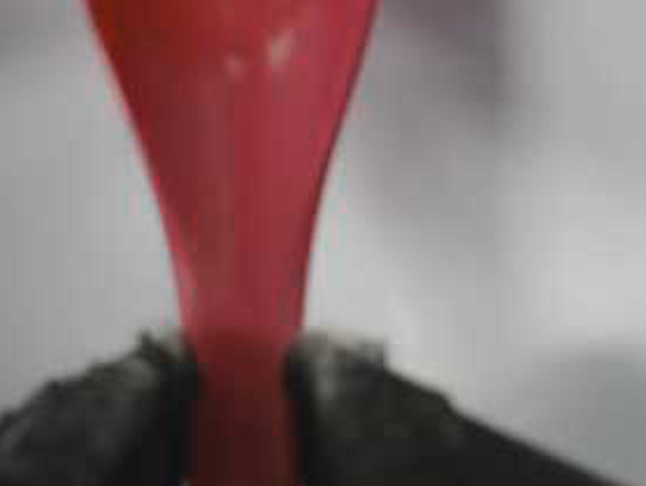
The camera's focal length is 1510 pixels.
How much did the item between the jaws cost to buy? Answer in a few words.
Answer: Can't tell from the photo.
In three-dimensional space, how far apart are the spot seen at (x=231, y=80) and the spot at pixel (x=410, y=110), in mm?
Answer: They're about 44 mm apart.
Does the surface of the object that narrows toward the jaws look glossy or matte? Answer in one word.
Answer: Glossy
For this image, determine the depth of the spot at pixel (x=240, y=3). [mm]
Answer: It's roughly 176 mm from the lens.
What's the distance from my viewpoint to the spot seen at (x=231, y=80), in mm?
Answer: Estimated at 174 mm.
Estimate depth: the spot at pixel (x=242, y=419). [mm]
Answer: It's 162 mm away.
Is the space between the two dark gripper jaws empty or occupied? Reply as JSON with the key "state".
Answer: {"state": "occupied"}
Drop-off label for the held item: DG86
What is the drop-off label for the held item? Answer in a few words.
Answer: DG86
